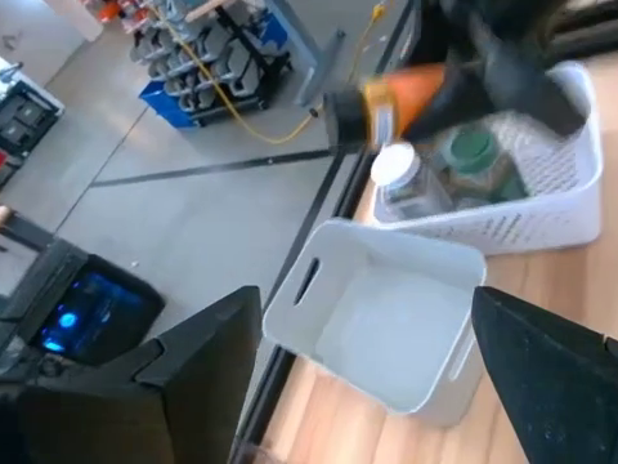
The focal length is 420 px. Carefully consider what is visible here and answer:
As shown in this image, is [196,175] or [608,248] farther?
[196,175]

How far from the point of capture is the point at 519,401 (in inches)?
3.26

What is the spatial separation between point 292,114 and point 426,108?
258.5 centimetres

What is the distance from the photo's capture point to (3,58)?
5.117 meters

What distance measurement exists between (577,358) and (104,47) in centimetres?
693.7

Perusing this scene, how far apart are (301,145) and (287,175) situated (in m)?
0.227

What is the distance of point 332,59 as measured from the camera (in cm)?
284.2

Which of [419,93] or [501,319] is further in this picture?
[419,93]

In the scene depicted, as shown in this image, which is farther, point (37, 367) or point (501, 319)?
point (37, 367)

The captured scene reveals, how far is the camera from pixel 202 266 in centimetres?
238.7

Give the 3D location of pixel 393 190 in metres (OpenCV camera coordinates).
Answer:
(0.077, -0.038, 0.377)

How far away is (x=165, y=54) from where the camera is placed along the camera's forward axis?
2.995 meters

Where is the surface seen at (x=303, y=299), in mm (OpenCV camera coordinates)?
(-5, 71, 442)

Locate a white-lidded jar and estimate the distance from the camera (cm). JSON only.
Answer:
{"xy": [395, 168], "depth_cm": 37.8}

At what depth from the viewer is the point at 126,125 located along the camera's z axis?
4.741 metres

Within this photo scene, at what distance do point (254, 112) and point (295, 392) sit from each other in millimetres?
2902

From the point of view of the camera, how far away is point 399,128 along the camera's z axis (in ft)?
0.906

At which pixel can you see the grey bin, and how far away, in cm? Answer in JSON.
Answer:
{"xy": [366, 316], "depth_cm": 44.1}

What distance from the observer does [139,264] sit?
9.342 ft

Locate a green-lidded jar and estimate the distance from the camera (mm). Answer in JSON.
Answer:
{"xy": [471, 147], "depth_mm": 339}
